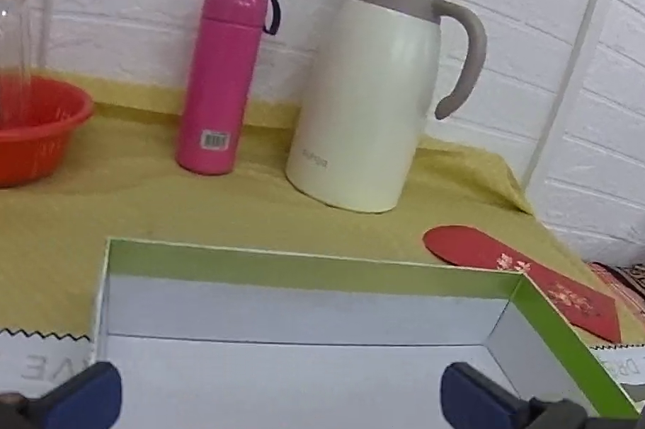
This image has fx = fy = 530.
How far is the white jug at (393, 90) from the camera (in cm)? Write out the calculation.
Actual size ≈ 14.5 cm
Endpoints: (316, 58), (449, 114)
Apparent size = sqrt((449 - 316)^2 + (114 - 58)^2) = 144 px
Depth = focal length * actual size / apparent size = 530 * 14.5 / 144 = 53.4 cm
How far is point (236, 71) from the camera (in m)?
0.49
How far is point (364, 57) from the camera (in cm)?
48.3
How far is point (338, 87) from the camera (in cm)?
50.3
